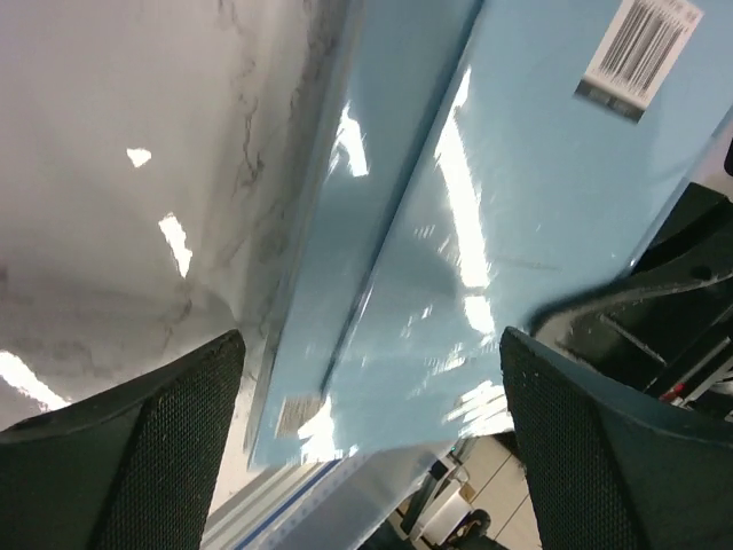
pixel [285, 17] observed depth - 10.4 centimeters
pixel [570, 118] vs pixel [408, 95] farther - pixel [570, 118]
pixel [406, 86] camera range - 10.7 centimeters
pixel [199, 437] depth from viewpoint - 11.1 centimeters
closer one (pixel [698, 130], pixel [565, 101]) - pixel [565, 101]
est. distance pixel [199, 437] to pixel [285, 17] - 10.3 centimeters
